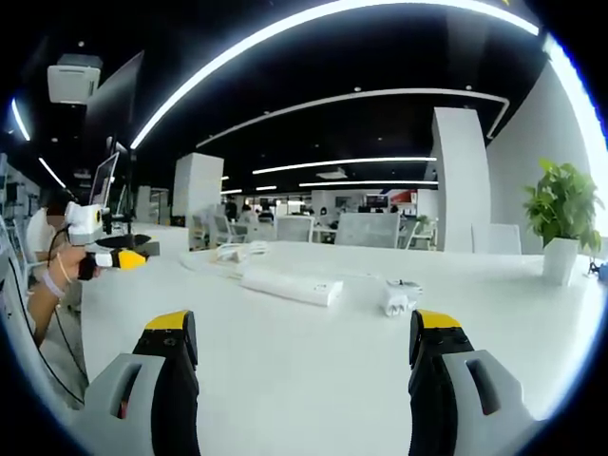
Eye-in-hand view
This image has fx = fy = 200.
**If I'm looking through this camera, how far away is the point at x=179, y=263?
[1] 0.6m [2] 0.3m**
1

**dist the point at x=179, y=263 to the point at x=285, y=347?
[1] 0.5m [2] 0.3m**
1

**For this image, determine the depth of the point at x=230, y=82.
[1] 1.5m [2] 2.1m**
2

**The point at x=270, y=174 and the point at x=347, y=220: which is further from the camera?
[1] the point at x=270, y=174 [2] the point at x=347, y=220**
1

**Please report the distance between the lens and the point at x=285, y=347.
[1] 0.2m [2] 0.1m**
1

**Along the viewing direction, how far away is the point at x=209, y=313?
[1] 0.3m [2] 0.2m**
1

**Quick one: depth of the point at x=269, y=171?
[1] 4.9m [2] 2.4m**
1

